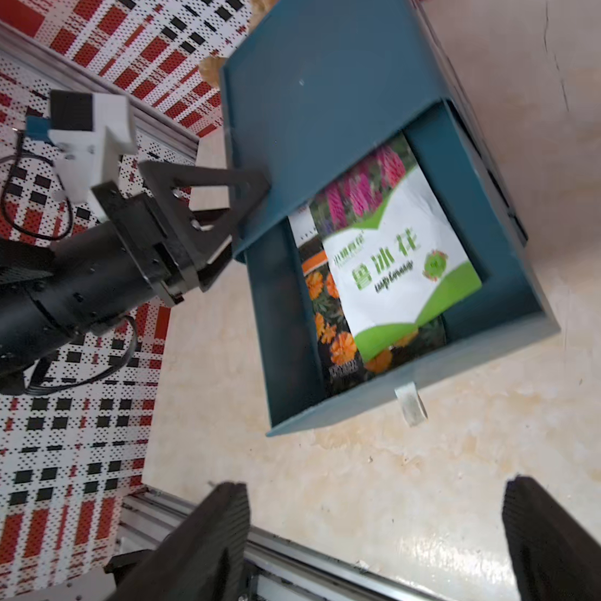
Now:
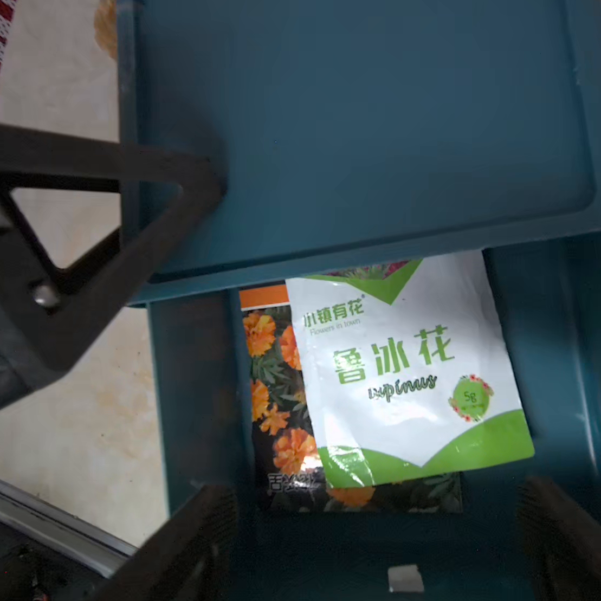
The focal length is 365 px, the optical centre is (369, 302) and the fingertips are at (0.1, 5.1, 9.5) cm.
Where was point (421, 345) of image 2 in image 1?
[399, 245]
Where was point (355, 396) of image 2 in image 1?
[368, 294]
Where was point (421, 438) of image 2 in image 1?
[411, 304]
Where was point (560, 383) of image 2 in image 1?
[497, 237]
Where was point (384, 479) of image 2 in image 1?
[395, 341]
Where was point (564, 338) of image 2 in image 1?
[487, 207]
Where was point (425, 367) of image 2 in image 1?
[404, 258]
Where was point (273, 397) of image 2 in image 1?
[326, 319]
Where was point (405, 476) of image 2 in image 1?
[407, 334]
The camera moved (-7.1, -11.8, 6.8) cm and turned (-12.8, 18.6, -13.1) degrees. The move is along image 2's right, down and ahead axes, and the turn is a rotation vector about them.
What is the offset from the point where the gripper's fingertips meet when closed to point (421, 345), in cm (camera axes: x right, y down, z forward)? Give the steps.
Same point in image 1: (399, 245)
Lens distortion: small
With the camera's turn undone = (399, 245) rotated by (12.8, -18.6, 13.1) degrees = (301, 150)
Parallax in y = 150 - 345 = -195 px
Pixels from centre = 150 - 302 = -152 px
Depth = (focal length * move down - pixels from centre * move ahead) / parallax = (365 * (-11.8) - (-152) * 6.8) / (-195) = (-4307 - (-1033.6)) / (-195) = -3273.4 / (-195) = 16.8 cm
Right of the camera = (x - centre x) * depth / focal length = (421 - 369) * 16.8 / 365 = 2.4 cm
Down from the camera = (y - centre y) * depth / focal length = (345 - 302) * 16.8 / 365 = 2.0 cm
From the fingertips = (right, down, depth) - fingertips = (2.4, 2.0, 16.8) - (0.1, 5.1, 9.5) = (2.3, -3.1, 7.3) cm
Between the fingers? no
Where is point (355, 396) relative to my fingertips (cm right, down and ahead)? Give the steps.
Same point in image 1: (368, 294)
Lens distortion: small
With the camera's turn undone = (368, 294) rotated by (12.8, -18.6, 13.1) degrees = (256, 193)
Parallax in y = 193 - 396 = -203 px
Pixels from centre = 193 - 302 = -109 px
Depth = (focal length * move down - pixels from centre * move ahead) / parallax = (365 * (-11.8) - (-109) * 6.8) / (-203) = (-4307 - (-741.2)) / (-203) = -3565.8 / (-203) = 17.6 cm
Right of the camera ~ -0.7 cm
Down from the camera ~ 4.2 cm
From the fingertips = (right, down, depth) - fingertips = (-0.7, 4.2, 17.6) - (0.1, 5.1, 9.5) = (-0.8, -0.9, 8.1) cm
Between the fingers? no
